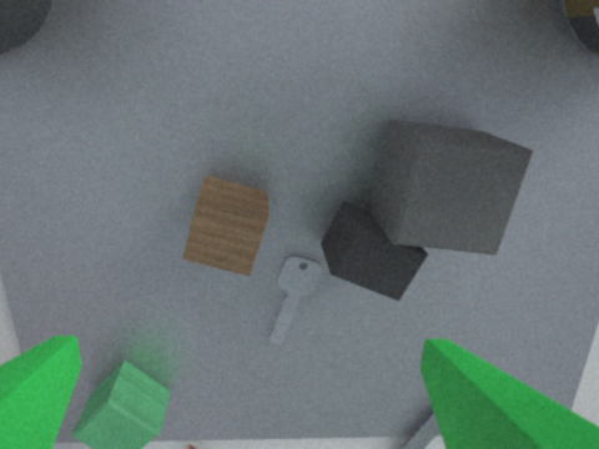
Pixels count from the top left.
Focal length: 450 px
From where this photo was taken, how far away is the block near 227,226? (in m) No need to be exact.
0.18 meters

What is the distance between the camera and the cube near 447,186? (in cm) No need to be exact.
17 centimeters

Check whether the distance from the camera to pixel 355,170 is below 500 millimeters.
yes

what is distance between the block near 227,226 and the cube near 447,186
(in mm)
83 millimeters

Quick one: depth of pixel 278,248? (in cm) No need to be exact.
21 centimeters

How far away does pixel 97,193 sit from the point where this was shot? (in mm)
196 millimeters

